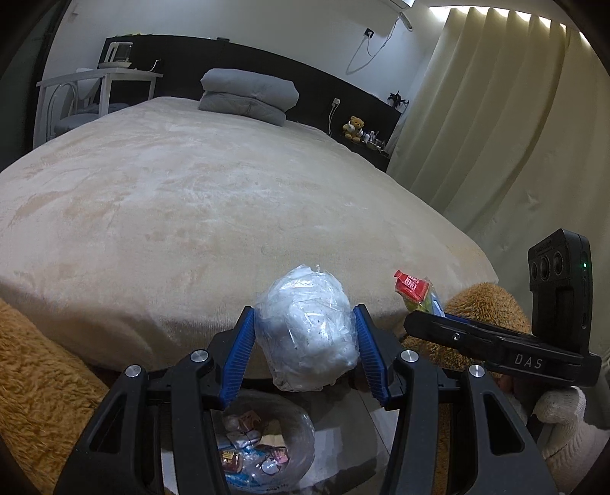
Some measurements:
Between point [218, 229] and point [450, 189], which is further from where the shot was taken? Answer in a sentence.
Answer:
My answer is point [450, 189].
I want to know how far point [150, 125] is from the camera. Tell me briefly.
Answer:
About 22.9 inches from the camera.
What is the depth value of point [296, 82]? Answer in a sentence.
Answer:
The depth is 65.5 inches.
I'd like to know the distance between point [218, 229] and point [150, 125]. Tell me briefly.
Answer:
Close to 25.9 inches.
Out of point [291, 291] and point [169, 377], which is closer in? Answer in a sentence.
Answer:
Point [169, 377] is nearer.
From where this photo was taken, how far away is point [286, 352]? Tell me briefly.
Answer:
Roughly 3.6 inches.
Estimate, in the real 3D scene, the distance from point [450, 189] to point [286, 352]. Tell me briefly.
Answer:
Around 72.9 inches.
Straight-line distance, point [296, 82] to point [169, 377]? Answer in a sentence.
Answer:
It comes to 87.7 inches.
